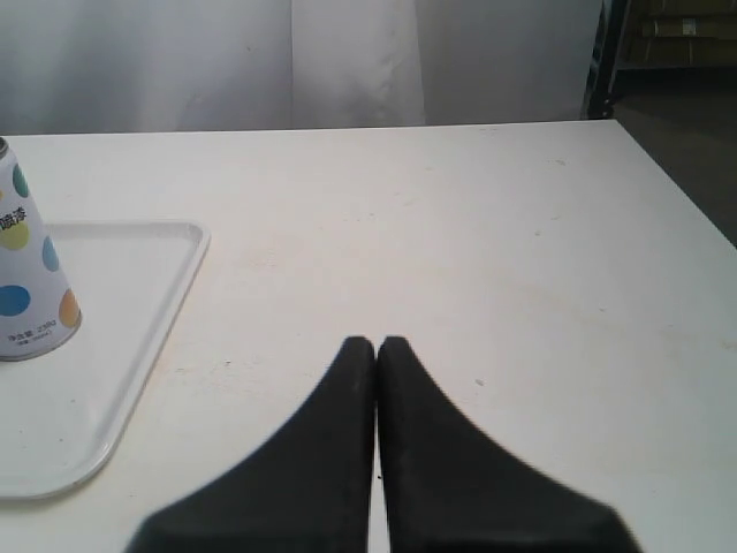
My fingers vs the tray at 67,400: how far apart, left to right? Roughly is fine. Left by 18 cm.
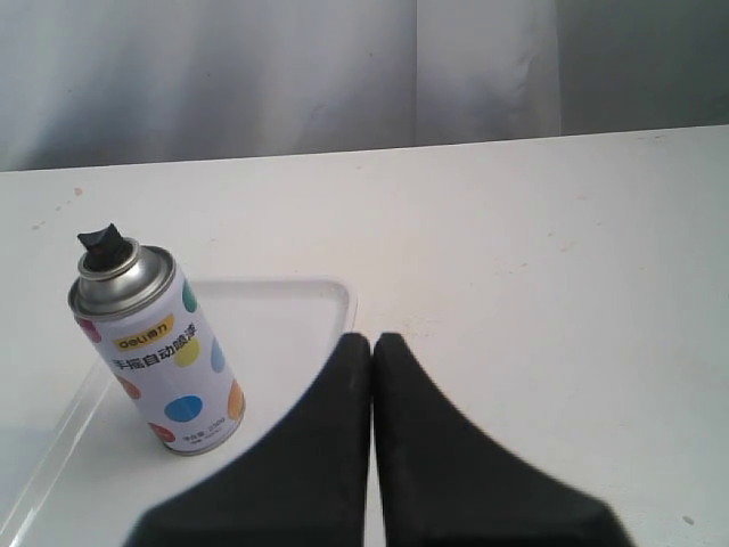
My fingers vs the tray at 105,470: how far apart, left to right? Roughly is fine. Left by 17 cm.
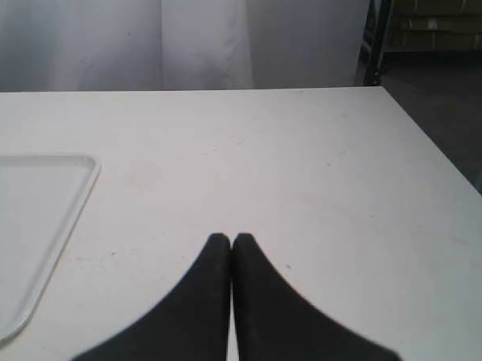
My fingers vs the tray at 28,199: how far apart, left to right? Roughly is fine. Left by 21 cm.
